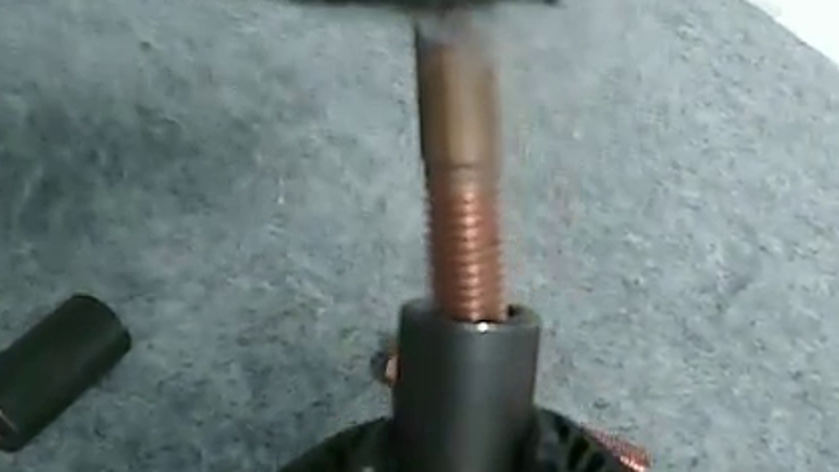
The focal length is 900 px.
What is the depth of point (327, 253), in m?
0.25
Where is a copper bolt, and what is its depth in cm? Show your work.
Location: (455, 69)
Edge pixels: (452, 13), (472, 320)
Span in pixels = sqrt((472 - 452)^2 + (320 - 13)^2) = 308 px
Actual span ≈ 3.8 cm
Distance = focal length * actual span / span in pixels = 900 * 3.8 / 308 = 11.1 cm
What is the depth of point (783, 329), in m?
0.30
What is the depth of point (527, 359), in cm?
11.8
